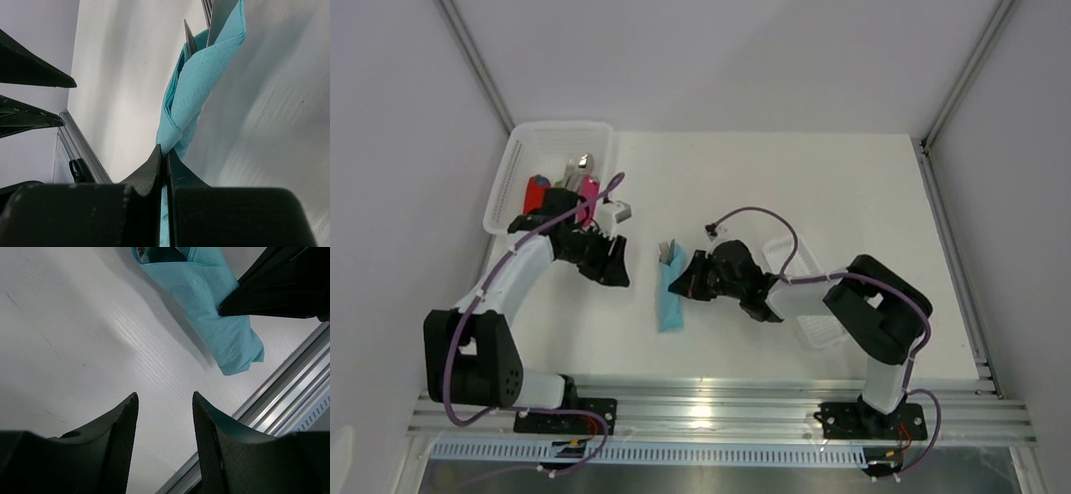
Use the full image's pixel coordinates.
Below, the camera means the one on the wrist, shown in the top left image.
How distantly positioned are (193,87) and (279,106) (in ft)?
0.25

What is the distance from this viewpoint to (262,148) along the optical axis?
0.15 m

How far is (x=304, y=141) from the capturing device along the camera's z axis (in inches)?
5.22

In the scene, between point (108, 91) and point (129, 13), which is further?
point (108, 91)

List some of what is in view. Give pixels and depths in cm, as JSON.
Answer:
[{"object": "napkin", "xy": [198, 87], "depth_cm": 11.3}]

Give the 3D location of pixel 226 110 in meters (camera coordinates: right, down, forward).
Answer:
(0.059, -0.009, 0.178)

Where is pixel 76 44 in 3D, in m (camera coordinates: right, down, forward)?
(-0.200, -0.184, 0.491)

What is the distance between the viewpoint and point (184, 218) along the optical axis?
33 mm

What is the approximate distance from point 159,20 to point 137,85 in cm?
8.9

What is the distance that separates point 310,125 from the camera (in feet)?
0.43

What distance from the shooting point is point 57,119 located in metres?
0.18

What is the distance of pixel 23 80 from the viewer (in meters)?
0.20

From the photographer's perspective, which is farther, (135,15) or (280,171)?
(135,15)

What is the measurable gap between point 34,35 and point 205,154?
50.9cm

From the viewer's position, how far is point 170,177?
88mm

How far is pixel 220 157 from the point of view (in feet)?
0.60

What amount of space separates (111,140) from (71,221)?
0.33 metres

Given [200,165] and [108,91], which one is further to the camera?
[108,91]
